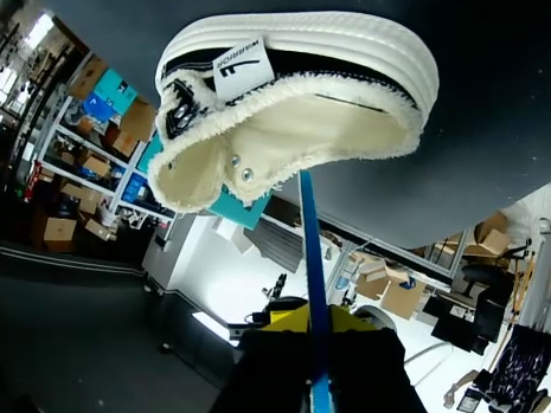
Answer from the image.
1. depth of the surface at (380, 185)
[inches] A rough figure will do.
12 in
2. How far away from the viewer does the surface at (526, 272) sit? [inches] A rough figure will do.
58 in
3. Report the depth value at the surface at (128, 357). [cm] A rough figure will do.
275 cm
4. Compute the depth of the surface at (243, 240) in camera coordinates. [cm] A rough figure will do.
376 cm
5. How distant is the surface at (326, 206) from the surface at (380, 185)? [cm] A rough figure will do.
33 cm
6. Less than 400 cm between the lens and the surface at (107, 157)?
yes
